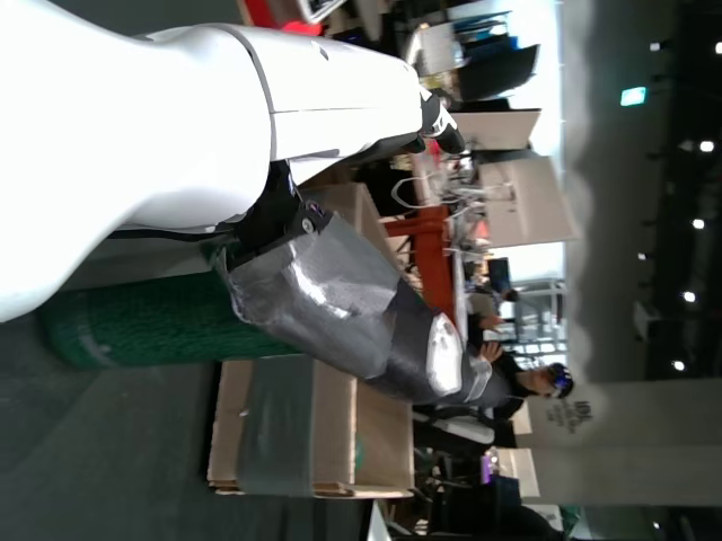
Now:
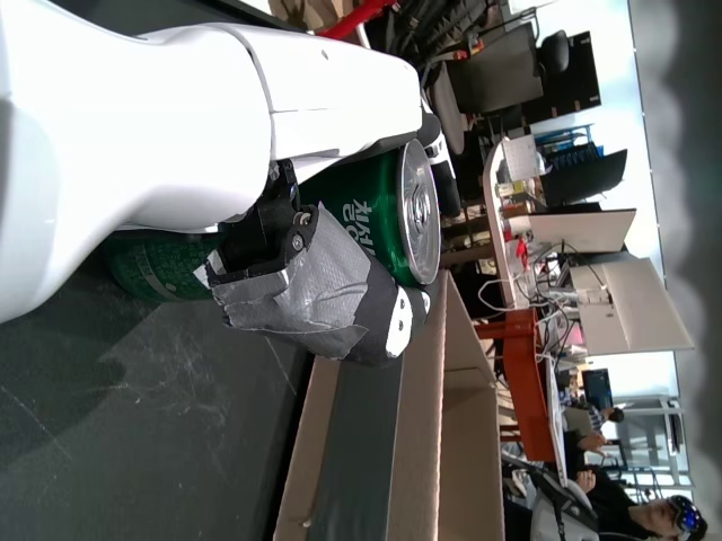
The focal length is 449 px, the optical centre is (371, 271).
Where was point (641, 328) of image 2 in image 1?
[538, 221]
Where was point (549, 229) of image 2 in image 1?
[462, 127]
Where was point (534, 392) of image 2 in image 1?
[442, 283]
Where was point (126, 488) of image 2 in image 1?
[76, 401]
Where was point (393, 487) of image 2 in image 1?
[317, 378]
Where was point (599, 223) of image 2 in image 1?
[507, 122]
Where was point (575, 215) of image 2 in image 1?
[486, 114]
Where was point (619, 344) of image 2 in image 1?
[518, 236]
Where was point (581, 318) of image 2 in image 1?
[487, 212]
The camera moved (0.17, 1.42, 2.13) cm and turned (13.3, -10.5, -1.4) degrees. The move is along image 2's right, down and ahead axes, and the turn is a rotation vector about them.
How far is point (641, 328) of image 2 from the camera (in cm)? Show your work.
Same point in image 1: (538, 221)
Lens distortion: small
Without the rotation = (538, 221) rotated by (-13.3, 10.5, 1.4) degrees = (641, 332)
Parallax in y = 332 - 328 = 4 px, too small to triangulate
Depth: about 149.9 cm
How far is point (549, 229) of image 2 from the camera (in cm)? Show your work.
Same point in image 1: (462, 127)
Lens distortion: small
Without the rotation = (462, 127) rotated by (-13.3, 10.5, 1.4) degrees = (548, 235)
Parallax in y = 235 - 229 = 6 px, too small to triangulate
Depth: about 159.9 cm
